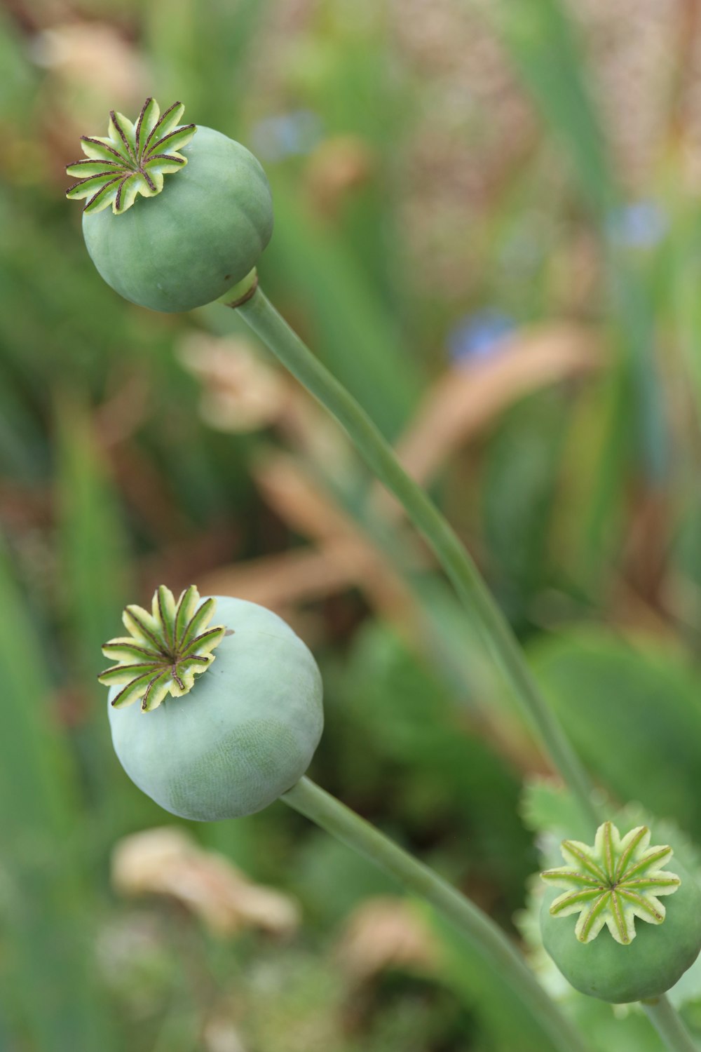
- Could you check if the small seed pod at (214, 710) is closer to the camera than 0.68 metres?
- Yes.
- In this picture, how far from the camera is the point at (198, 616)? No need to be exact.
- 0.28 metres.
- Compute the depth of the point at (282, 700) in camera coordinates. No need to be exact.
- 0.29 metres.
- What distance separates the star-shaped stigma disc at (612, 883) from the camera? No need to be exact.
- 0.28 metres.
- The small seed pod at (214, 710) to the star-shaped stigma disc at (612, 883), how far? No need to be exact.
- 0.07 metres.
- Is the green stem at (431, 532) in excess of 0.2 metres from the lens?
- Yes.
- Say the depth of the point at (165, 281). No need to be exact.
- 0.29 metres.
